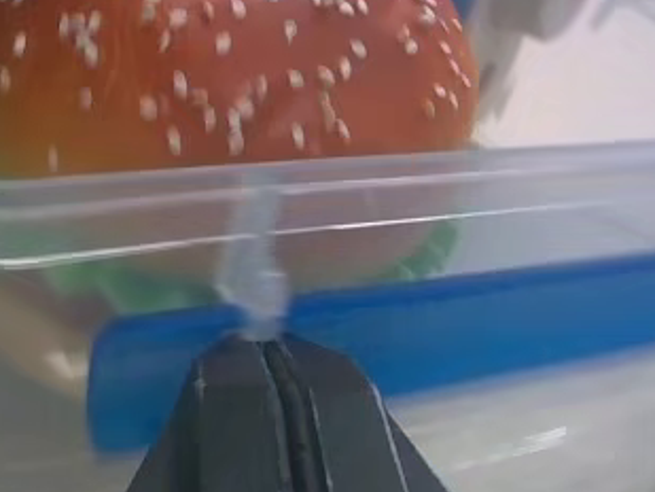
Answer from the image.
### Depth reading at the blue clip seen at <461, 331>? Roughly is fine. Answer in a sentence.
The depth at the blue clip seen at <461, 331> is 13 cm.

### Note to self: check how much farther the spot at <490, 56> is from the camera than the spot at <221, 314>. Roughly is fine. Answer in a sentence.
Subtracting the depth of the spot at <221, 314> from that of the spot at <490, 56> gives 18 cm.

### distance from the spot at <90, 410> to the blue clip seen at <461, 331>? Roughly is fine. Answer in a sentence.
As the crow flies, the spot at <90, 410> to the blue clip seen at <461, 331> is 6 cm.

### Tell me how far into the scene the spot at <302, 62> sits, measured from the camera. Roughly is fine. Answer in a sentence.
From the viewpoint of this photo, the spot at <302, 62> is 14 cm away.

### Relative to the spot at <268, 238>, how far back does the spot at <537, 461> sit? Roughly is fine. Answer in a sentence.
In this image, the spot at <537, 461> is behind the spot at <268, 238> by roughly 11 cm.

### Depth estimate for the spot at <90, 410>, please. Roughly is fine. Answer in a sentence.
The distance between the lens and the spot at <90, 410> is 10 cm.

### If you measured straight from the spot at <537, 461> to the spot at <567, 276> with a ruler, what would you get? Roughly is fine. Answer in a sentence.
From the spot at <537, 461> to the spot at <567, 276> it is 9 cm.

